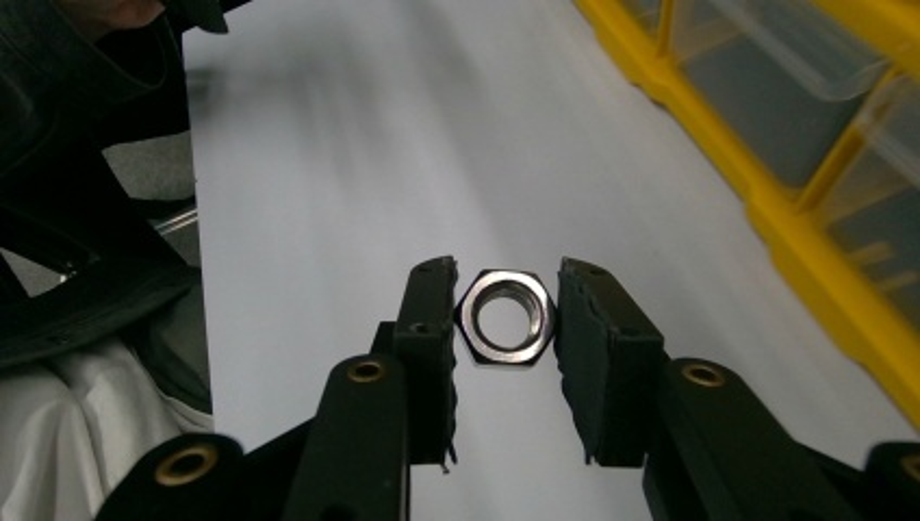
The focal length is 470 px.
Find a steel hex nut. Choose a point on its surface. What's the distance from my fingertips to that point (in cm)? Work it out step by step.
Where the fingertips would meet: at (497, 288), depth ≈ 11.2 cm
Steel hex nut: at (500, 283), depth ≈ 9.6 cm
Ahead = object depth − fingertip depth = 9.6 − 11.2 = -1.6 cm
Right of the fingertips ≈ -0.1 cm
Down from the fingertips ≈ -0.2 cm
Total distance = √(ahead² + right² + down²) = √((-1.6)² + (-0.1)² + (-0.2)²) = 1.6 cm
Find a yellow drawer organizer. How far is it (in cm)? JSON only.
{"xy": [832, 90], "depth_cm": 15.5}
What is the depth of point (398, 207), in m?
0.300
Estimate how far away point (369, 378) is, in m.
0.067
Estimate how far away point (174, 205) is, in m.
1.217
